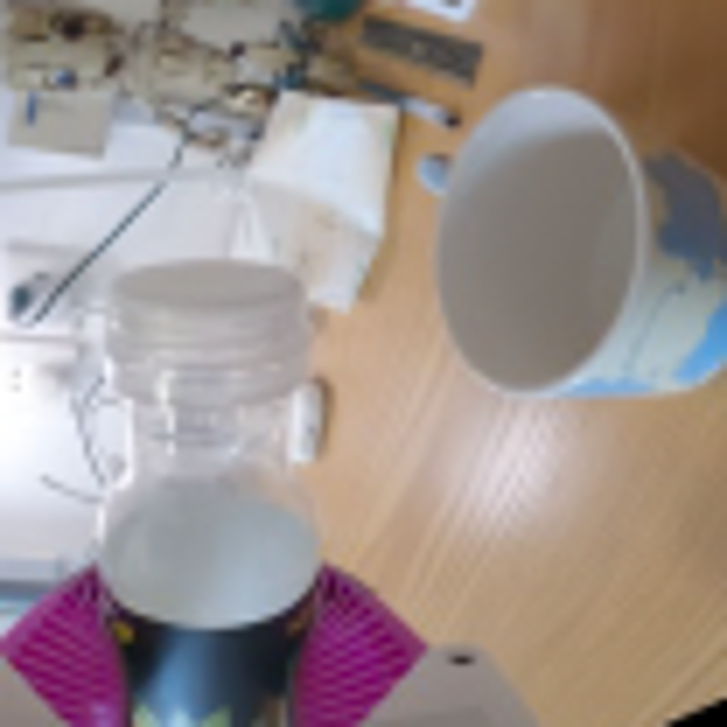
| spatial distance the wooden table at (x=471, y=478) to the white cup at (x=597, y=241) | 14 cm |
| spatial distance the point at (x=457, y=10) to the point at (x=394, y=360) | 20 cm |
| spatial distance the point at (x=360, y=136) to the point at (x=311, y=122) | 3 cm |
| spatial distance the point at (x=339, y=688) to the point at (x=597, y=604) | 16 cm |
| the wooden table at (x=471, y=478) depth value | 30 cm |
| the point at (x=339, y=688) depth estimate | 10 cm |
